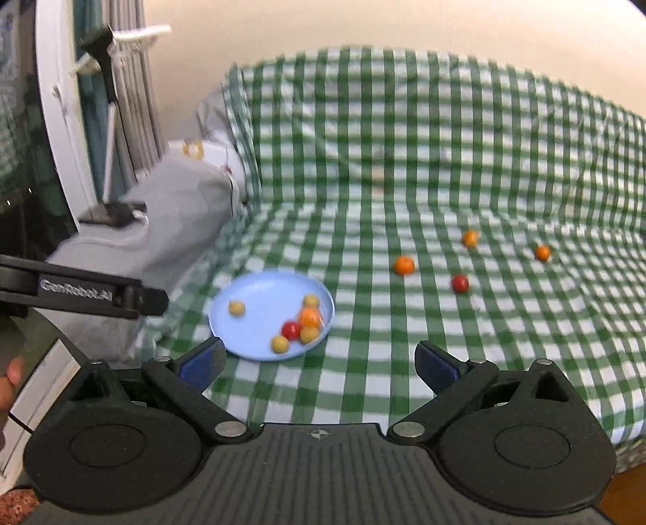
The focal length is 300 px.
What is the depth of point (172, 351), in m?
0.421
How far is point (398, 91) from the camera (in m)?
0.663
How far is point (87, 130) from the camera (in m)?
0.753
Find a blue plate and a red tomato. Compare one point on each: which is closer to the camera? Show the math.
Blue plate: at (272, 296), depth ≈ 52.3 cm
Red tomato: at (290, 330), depth ≈ 43.4 cm
Depths: 43.4 < 52.3
Closer to the camera: red tomato
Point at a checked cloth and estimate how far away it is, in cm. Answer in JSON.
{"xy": [371, 154], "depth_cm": 75.0}
